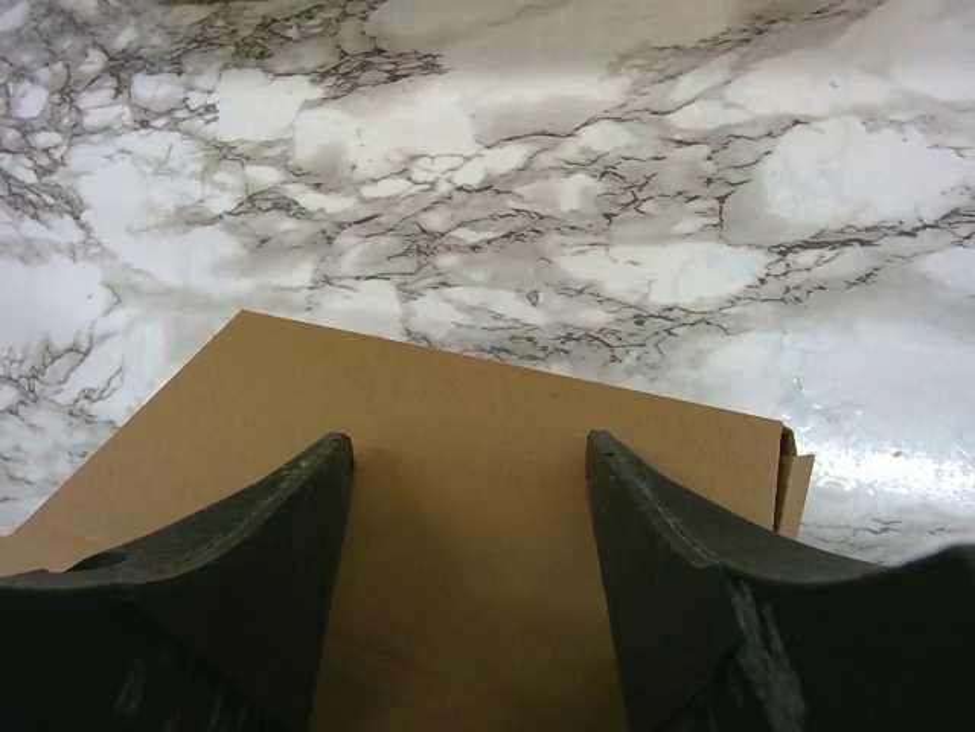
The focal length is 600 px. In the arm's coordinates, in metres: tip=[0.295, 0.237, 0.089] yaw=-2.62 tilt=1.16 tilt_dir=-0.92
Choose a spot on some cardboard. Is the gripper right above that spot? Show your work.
Cardboard: pixel (473, 624)
Where the gripper would land: (472, 450)
Gap right in the picture ≈ 0.006 m
Gap up in the picture ≈ -0.039 m
Picture right, in the arm's axes = (cos(yaw), sin(yaw)) = (cos(-2.62), sin(-2.62)) = (-0.867, -0.498)
Picture up, in the arm's axes = (-sin(yaw), cos(yaw)) = (0.498, -0.867)
Move = gap right × picture right + gap up × picture up = 0.006 × (-0.867, -0.498) + (-0.039) × (0.498, -0.867) = (-0.025, 0.031) m
Target = tip + move = (0.295, 0.237) + (-0.025, 0.031) = (0.270, 0.268) m
Length of the move = √((-0.025)² + 0.031²) = 0.040 m
Lined up (within 0.02 m)? 0.040 ≥ 0.02, so no
